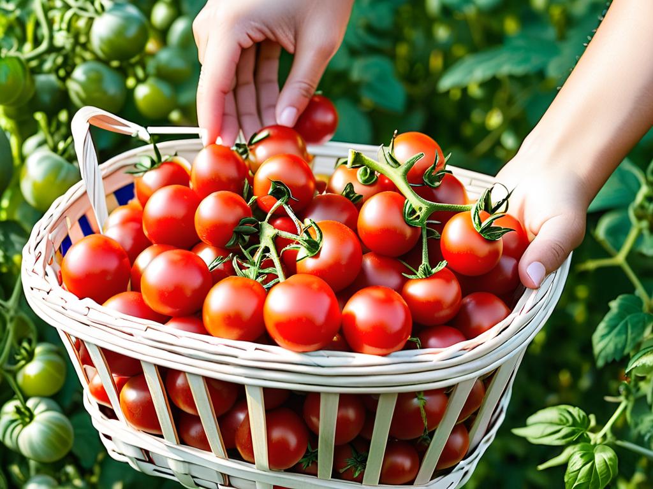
From this photo, how wide is the ripe red tomato located at (301,313)? Use cm. Leave out the unit.
=> 4.4
To grasp the green leaf located at (555,426), what opening width is needed? Use cm. Leave out the unit.
=> 2.6
How far is the ripe red tomato located at (301,313) from where the picture was taken? Use cm. Leave out the unit.
=> 62.6
Calculate the distance from the green leaf located at (555,426) to the ripe red tomato located at (301,313). Use cm. Leave out the unit.
=> 22.5
